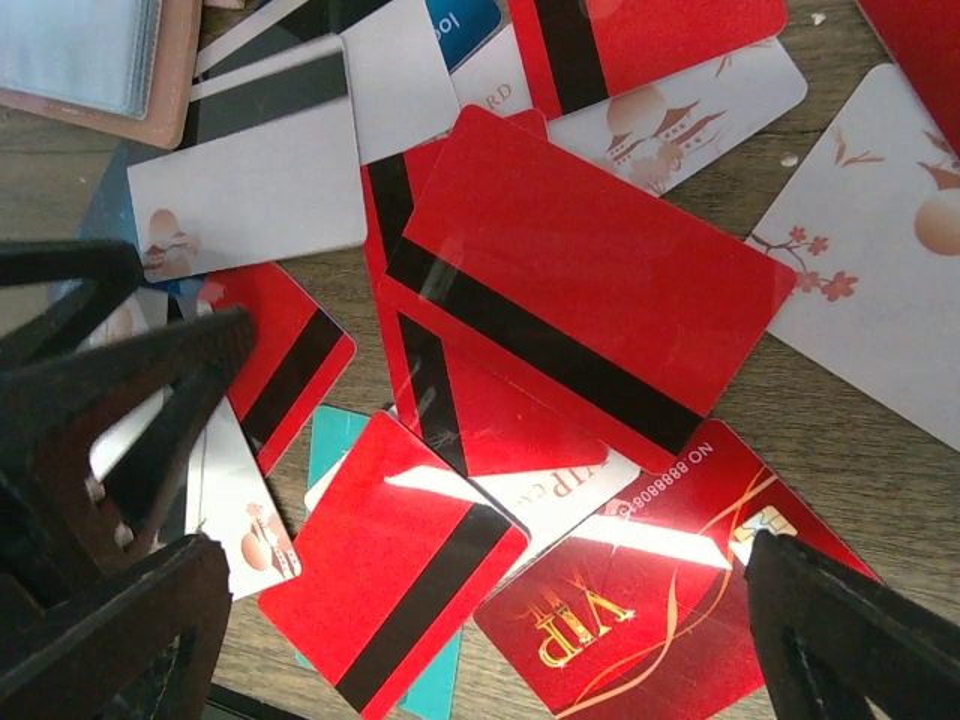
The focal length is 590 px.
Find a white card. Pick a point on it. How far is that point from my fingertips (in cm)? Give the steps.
Where the fingertips would meet: at (486, 571), depth ≈ 9.5 cm
White card: at (261, 186), depth ≈ 16.7 cm
Ahead = object depth − fingertip depth = 16.7 − 9.5 = 7.2 cm
Right of the fingertips ≈ -6.3 cm
Down from the fingertips ≈ -8.4 cm
Total distance = √(ahead² + right² + down²) = √(7.2² + (-6.3)² + (-8.4)²) = 12.7 cm
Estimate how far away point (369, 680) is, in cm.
17.5
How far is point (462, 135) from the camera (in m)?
0.143
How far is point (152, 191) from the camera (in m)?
0.183
